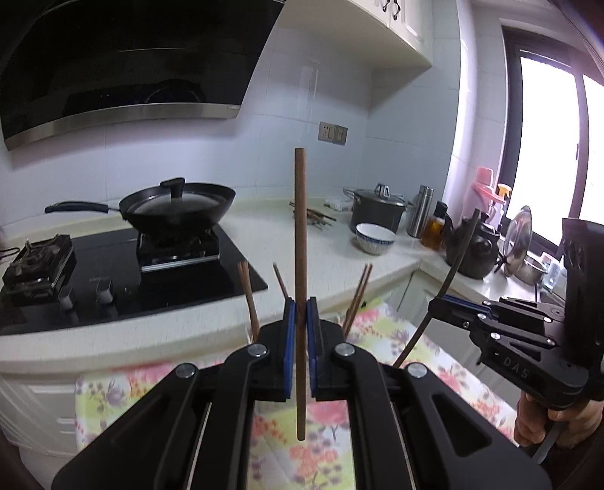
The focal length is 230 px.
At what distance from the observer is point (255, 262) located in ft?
1.909

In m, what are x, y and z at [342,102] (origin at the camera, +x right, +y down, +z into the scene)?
(0.205, -0.711, 0.968)

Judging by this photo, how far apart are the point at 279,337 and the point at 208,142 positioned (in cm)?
84.5

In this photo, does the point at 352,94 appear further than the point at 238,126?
Yes

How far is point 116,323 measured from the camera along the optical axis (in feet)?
1.007

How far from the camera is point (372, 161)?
3.739 feet

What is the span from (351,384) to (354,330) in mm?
507

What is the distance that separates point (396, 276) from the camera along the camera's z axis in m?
0.663

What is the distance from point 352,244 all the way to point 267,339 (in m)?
0.702

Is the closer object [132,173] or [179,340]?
[179,340]

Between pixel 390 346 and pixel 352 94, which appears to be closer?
pixel 390 346

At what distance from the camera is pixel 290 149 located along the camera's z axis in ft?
3.109

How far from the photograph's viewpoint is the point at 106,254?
0.478 m

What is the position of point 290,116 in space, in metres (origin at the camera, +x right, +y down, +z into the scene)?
(-0.044, -0.557, 0.873)

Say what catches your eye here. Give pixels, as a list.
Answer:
- window [551, 151]

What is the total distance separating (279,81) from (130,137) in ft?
2.005

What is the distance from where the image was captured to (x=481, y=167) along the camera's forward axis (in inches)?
28.51

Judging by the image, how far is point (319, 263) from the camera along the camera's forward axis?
2.045 feet
